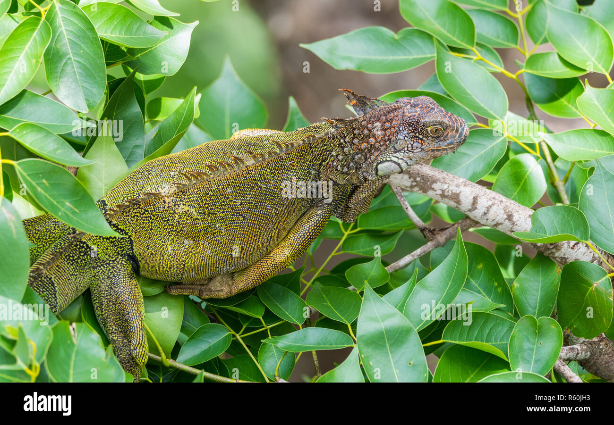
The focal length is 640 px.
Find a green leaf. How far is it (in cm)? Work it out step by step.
Location: (375, 49)
Opposite edges: (299, 45), (434, 48)
Size in the image = sqrt((434 - 299)^2 + (48 - 45)^2) = 135 px
Physical size: about 9.5 cm
Distance = focal length * physical size / size in the image = 640 * 9.5 / 135 = 45.0 cm
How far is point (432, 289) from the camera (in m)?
0.352
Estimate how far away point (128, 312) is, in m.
0.369
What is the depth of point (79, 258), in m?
0.365
